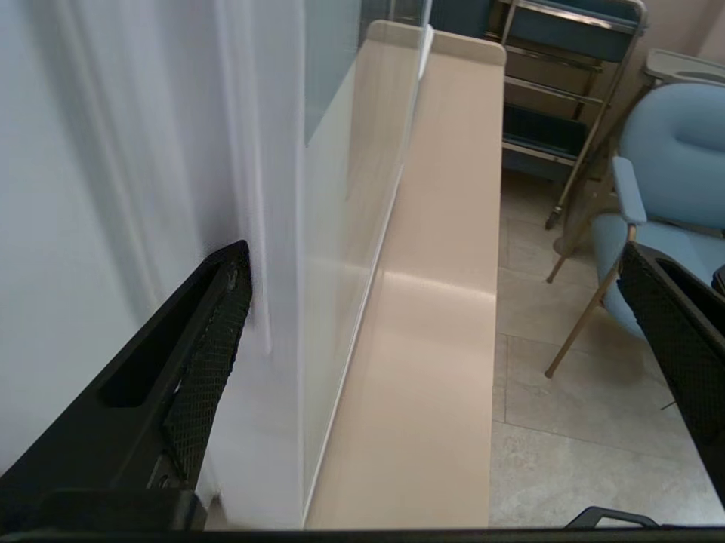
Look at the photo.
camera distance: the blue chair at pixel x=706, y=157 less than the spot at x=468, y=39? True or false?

false

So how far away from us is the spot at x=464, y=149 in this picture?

approximately 61.7 cm

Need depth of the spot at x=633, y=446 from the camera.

approximately 136.2 cm

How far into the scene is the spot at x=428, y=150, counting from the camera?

approximately 60.5 cm

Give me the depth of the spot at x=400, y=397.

approximately 34.4 cm

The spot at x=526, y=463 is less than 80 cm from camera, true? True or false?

false

